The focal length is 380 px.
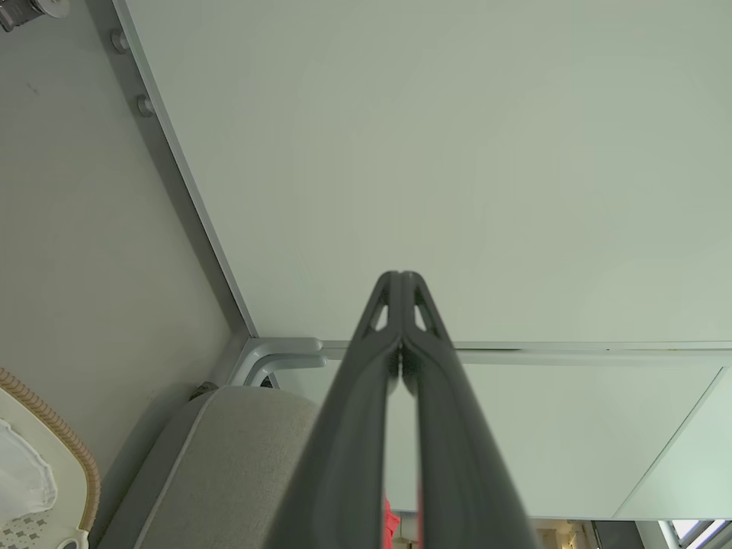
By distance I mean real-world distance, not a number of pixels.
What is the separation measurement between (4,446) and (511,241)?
698 mm

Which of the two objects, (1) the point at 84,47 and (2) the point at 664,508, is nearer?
(1) the point at 84,47

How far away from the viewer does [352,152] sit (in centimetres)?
59.8

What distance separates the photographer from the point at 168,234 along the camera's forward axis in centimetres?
67.2

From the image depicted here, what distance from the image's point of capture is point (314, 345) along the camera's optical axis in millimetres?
890

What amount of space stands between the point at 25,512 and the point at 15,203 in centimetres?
31.9

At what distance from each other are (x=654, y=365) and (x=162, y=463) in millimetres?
957

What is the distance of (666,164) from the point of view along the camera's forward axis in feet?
1.69

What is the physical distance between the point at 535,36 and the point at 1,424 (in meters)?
0.70

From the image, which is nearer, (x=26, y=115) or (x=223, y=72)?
(x=26, y=115)

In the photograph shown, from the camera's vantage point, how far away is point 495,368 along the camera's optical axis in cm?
85.7

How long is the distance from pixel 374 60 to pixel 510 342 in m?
0.62

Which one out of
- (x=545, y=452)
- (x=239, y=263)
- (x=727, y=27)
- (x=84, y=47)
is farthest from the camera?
(x=545, y=452)

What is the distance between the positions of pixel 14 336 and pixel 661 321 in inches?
40.06

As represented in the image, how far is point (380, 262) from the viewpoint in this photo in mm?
727

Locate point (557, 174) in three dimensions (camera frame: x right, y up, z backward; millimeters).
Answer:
(298, 156, -562)

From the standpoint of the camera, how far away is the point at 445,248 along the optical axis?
27.09 inches

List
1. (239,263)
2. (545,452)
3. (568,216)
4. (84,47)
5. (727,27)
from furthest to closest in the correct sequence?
(545,452), (239,263), (568,216), (84,47), (727,27)

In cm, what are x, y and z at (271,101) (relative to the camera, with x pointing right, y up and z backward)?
(-14.3, 26.1, -56.7)

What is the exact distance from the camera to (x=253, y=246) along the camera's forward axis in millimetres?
750

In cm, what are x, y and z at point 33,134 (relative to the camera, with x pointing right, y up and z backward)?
(-38.0, 16.0, -43.0)

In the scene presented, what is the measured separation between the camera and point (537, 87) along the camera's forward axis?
1.600ft

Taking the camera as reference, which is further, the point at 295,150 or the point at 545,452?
the point at 545,452
